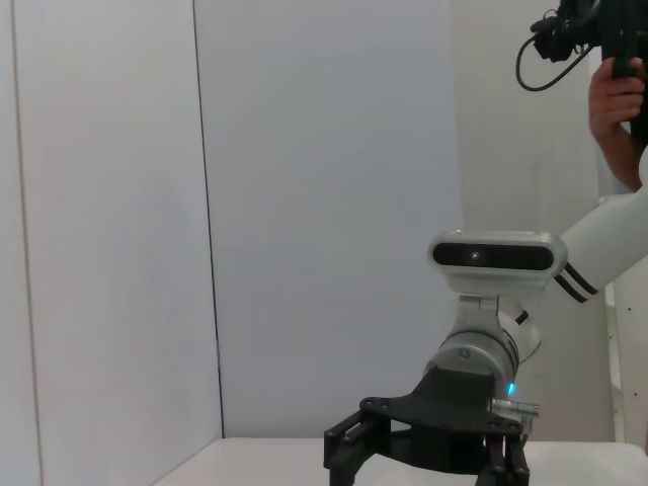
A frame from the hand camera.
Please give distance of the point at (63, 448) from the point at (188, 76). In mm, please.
536mm
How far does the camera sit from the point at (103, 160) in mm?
714mm
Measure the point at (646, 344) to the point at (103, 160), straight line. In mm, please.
1377mm
